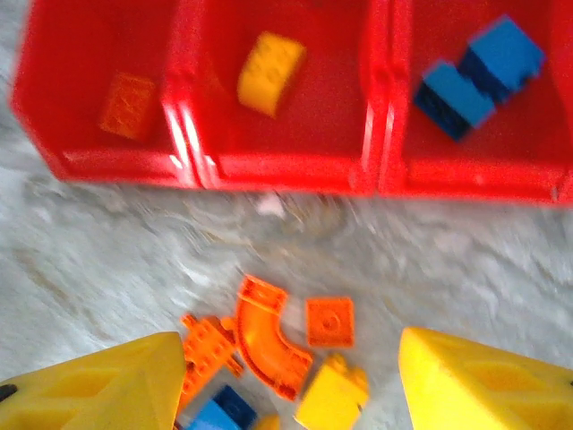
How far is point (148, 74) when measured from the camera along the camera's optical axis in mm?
302

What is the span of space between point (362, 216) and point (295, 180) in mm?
61

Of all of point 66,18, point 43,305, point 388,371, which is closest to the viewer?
point 388,371

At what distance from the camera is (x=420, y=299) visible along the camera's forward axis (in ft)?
0.80

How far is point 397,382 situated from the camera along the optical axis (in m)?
0.24

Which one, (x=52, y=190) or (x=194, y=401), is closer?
(x=194, y=401)

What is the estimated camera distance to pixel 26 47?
23.1 cm

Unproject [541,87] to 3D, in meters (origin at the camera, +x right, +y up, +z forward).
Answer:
(0.172, 0.087, 0.235)

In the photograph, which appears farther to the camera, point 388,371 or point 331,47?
point 331,47

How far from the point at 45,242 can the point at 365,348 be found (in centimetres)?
27.6

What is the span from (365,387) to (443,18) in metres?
0.28

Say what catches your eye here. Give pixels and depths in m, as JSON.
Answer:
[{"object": "red containers", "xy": [286, 170], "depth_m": 0.231}]

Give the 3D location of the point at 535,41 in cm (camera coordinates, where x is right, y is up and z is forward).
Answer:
(17.1, 12.0, 23.9)

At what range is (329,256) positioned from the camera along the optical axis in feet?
0.84

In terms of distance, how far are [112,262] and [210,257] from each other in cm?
8.4

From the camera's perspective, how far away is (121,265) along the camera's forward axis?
0.924 feet

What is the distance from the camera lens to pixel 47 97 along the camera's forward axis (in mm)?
240

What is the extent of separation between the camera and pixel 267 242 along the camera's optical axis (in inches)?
10.48
